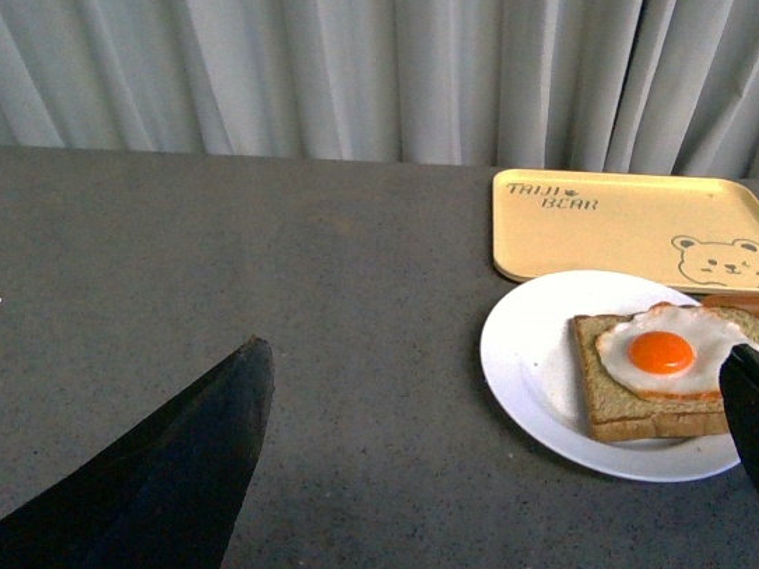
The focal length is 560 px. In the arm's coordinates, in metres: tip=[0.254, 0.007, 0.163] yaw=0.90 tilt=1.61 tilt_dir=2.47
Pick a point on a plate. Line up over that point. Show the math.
Plate: at (534, 380)
Going straight down, the gripper lands: below the image
Offset right in the image ~ 0.066 m
Offset up in the image ~ 0.234 m
Image right, in the arm's axes = (cos(yaw), sin(yaw)) = (cos(0.90), sin(0.90)) = (0.622, 0.783)
Image up, in the arm's axes = (-sin(yaw), cos(yaw)) = (-0.783, 0.622)
Move = offset right * image right + offset up * image up = 0.066 * (0.622, 0.783) + 0.234 * (-0.783, 0.622) = (-0.142, 0.197) m
Goal = tip + move = (0.254, 0.007) + (-0.142, 0.197) = (0.112, 0.204) m
Distance to move = sqrt((-0.142)**2 + 0.197**2) = 0.243 m
Lined up already (within 0.02 m)? 0.243 >= 0.02, so no
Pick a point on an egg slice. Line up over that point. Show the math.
Egg slice: at (667, 387)
Going straight down, the gripper lands: below the image
Offset right in the image ~ 0.149 m
Offset up in the image ~ 0.202 m
Image right, in the arm's axes = (cos(yaw), sin(yaw)) = (cos(0.90), sin(0.90)) = (0.622, 0.783)
Image up, in the arm's axes = (-sin(yaw), cos(yaw)) = (-0.783, 0.622)
Move = offset right * image right + offset up * image up = 0.149 * (0.622, 0.783) + 0.202 * (-0.783, 0.622) = (-0.065, 0.242) m
Goal = tip + move = (0.254, 0.007) + (-0.065, 0.242) = (0.189, 0.249) m
Distance to move = sqrt((-0.065)**2 + 0.242**2) = 0.251 m
Lined up already (within 0.02 m)? 0.251 >= 0.02, so no
